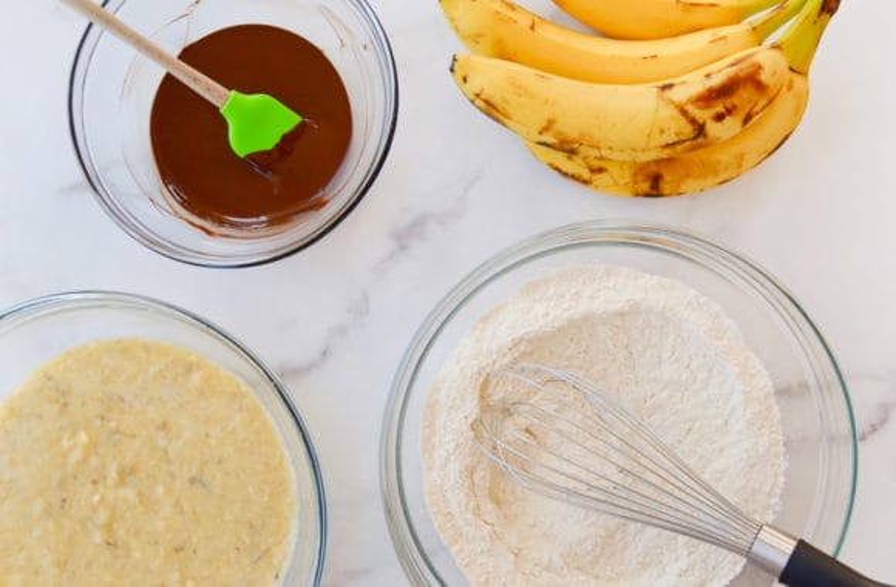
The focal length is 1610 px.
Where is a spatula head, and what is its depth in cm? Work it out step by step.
Pixel: (257, 122)
Edges: (227, 122), (300, 121)
Apparent size = √((300 − 227)² + (122 − 121)²) = 73 px
Actual size ≈ 4.0 cm
Distance from the camera = focal length × actual size ÷ apparent size = 1610 × 4.0 ÷ 73 = 88.2 cm
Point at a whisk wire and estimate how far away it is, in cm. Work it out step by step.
Pixel: (607, 456)
Edges: (487, 407), (753, 539)
Apparent size = √((753 − 487)² + (539 − 407)²) = 297 px
Actual size ≈ 16.4 cm
Distance from the camera = focal length × actual size ÷ apparent size = 1610 × 16.4 ÷ 297 = 88.9 cm
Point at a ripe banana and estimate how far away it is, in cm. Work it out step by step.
Pixel: (624, 105)
Edges: (476, 105), (770, 102)
Apparent size = √((770 − 476)² + (105 − 102)²) = 294 px
Actual size ≈ 15.5 cm
Distance from the camera = focal length × actual size ÷ apparent size = 1610 × 15.5 ÷ 294 = 84.9 cm
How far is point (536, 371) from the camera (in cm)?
89.5
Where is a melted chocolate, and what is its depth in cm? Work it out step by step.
Pixel: (263, 172)
Edges: (192, 213), (311, 44)
Apparent size = √((311 − 192)² + (213 − 44)²) = 207 px
Actual size ≈ 11.8 cm
Distance from the camera = focal length × actual size ÷ apparent size = 1610 × 11.8 ÷ 207 = 91.8 cm
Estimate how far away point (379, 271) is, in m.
0.926
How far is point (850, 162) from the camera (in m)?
0.926
